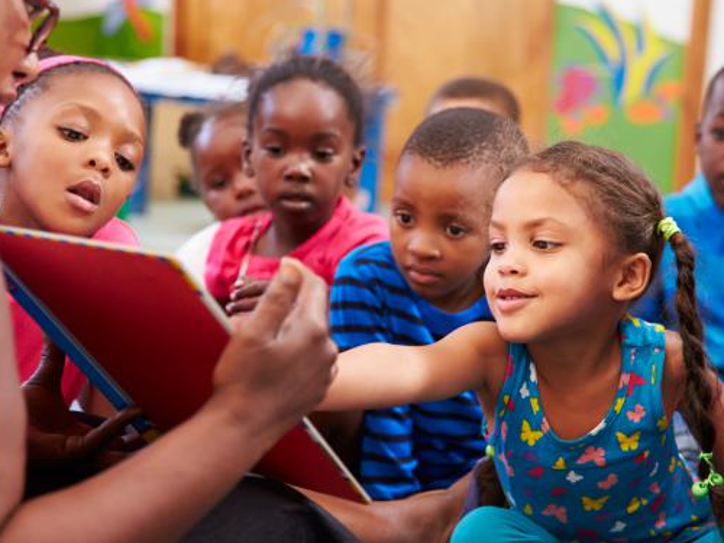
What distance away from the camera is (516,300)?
140cm

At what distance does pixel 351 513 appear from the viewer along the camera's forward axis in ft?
4.85

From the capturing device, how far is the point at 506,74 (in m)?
6.83

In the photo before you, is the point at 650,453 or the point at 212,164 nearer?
the point at 650,453

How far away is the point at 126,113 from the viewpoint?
1751 millimetres

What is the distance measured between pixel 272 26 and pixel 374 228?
5.25 metres

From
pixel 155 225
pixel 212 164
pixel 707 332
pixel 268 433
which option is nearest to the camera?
pixel 268 433

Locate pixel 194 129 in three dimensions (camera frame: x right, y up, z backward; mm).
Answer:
(-523, 443, -3513)

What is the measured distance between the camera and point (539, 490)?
145 centimetres

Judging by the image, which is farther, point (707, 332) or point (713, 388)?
point (707, 332)

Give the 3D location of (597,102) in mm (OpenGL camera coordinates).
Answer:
(1351, 972, -6497)

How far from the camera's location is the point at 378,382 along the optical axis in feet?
4.30

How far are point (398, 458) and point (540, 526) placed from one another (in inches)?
17.4

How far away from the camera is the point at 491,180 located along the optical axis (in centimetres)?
194

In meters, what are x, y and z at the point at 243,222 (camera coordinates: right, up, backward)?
(-0.27, 0.11, -2.60)

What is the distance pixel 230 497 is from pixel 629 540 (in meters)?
0.65

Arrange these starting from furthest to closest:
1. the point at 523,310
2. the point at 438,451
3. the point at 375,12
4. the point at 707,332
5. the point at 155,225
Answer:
1. the point at 375,12
2. the point at 155,225
3. the point at 707,332
4. the point at 438,451
5. the point at 523,310

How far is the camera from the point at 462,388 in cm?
142

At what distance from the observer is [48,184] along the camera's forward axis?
67.4 inches

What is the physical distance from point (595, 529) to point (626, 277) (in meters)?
0.33

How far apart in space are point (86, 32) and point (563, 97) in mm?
3177

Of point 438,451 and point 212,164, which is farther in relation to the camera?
point 212,164

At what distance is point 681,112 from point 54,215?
5.13 meters
